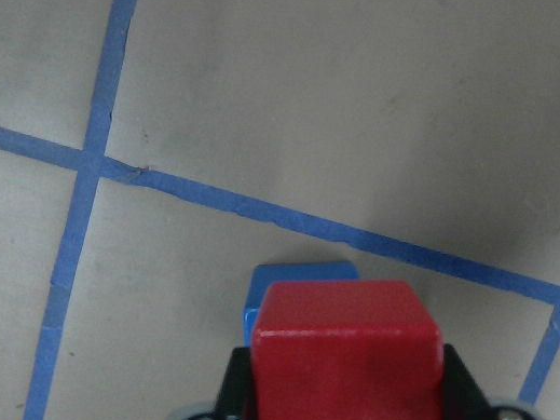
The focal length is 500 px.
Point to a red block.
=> [345, 360]
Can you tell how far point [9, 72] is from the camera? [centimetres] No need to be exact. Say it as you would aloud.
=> twenty-two centimetres
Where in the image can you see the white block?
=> white block not visible
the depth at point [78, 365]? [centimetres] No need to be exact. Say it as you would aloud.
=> twenty-five centimetres
